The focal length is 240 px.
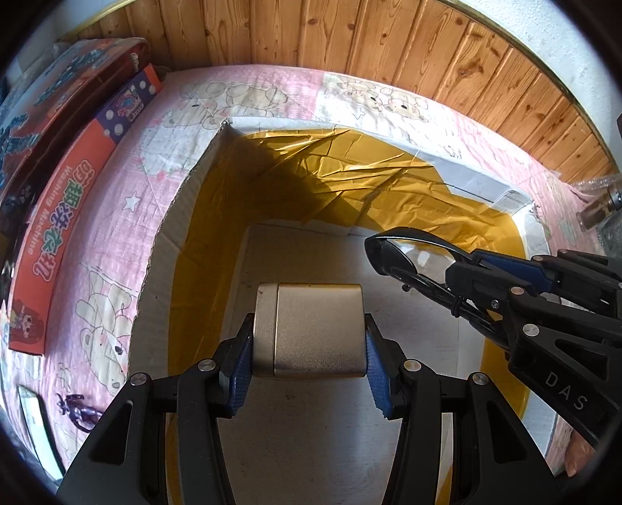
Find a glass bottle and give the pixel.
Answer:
[599, 210]

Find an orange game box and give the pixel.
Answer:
[58,194]

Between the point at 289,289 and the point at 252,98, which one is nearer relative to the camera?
the point at 289,289

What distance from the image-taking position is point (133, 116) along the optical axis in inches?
10.06

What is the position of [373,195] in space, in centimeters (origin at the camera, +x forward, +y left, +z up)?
(15.5, -4.4, 4.2)

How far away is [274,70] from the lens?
0.317m

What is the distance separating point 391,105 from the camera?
12.36 inches

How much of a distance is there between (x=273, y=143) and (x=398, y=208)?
0.328ft

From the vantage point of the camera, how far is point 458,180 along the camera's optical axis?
0.123 meters

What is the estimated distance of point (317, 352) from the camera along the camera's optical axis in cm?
9.5

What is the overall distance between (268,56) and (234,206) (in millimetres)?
378

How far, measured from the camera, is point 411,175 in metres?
0.131

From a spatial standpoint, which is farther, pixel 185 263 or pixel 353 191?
pixel 353 191

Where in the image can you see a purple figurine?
[80, 412]

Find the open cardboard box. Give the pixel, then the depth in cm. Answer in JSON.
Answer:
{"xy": [156, 253], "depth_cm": 8.4}

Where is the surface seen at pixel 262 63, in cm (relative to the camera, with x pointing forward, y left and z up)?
(33.7, 8.5, 36.7)

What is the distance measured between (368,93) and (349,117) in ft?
0.320

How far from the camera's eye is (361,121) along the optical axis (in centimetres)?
28.3

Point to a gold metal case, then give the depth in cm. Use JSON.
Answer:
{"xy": [319, 311], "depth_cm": 10.4}

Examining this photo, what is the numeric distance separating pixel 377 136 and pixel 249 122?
6.7 centimetres

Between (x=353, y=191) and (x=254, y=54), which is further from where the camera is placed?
(x=254, y=54)

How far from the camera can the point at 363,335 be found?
10.0 centimetres
